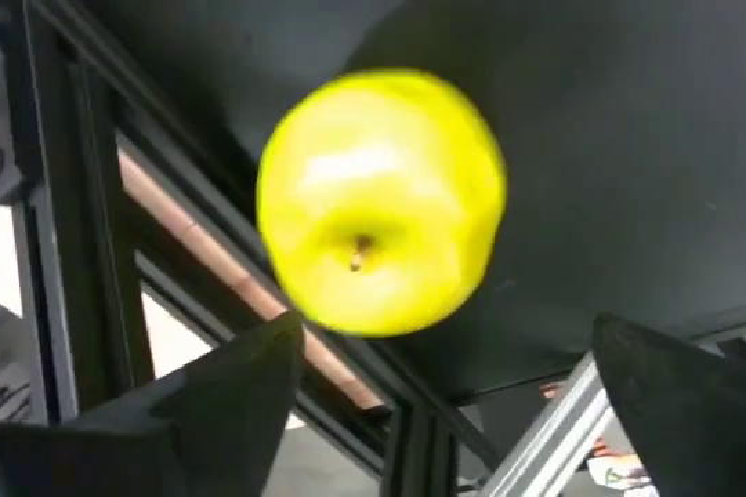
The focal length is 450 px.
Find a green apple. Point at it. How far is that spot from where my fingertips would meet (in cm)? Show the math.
Where the fingertips would meet: pixel (451, 331), depth ≈ 11.0 cm
Green apple: pixel (380, 187), depth ≈ 10.7 cm
Ahead = object depth - fingertip depth = 10.7 - 11.0 = -0.3 cm
Right of the fingertips ≈ -1.7 cm
Down from the fingertips ≈ -3.5 cm
Straight-line distance = sqrt(ahead^2 + right^2 + down^2) = sqrt((-0.3)^2 + (-1.7)^2 + (-3.5)^2) = 3.9 cm
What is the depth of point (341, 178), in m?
0.106
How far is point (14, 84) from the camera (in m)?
0.117
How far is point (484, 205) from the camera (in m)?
0.118
